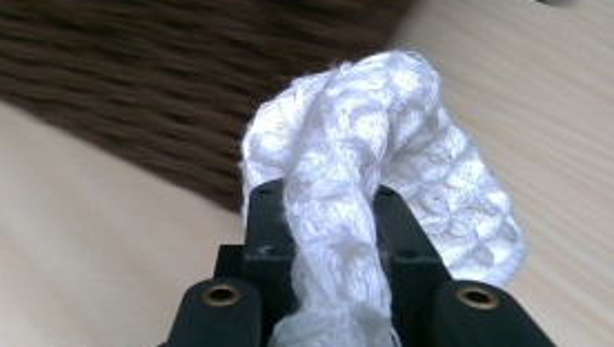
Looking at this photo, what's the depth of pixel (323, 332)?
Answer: 0.070 meters
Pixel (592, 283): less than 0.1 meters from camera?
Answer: No
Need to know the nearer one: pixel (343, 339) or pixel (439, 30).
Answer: Pixel (343, 339)
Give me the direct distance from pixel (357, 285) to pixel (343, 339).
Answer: 0.009 meters
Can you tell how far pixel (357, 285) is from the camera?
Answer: 0.075 meters
